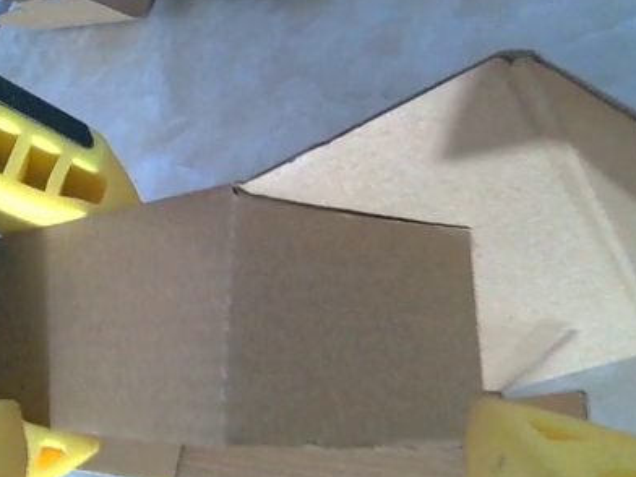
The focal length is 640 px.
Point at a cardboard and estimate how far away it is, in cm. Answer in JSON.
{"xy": [221, 315], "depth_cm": 11.7}
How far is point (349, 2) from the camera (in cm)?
34.6
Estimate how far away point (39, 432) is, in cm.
14.2
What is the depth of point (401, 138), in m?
0.11
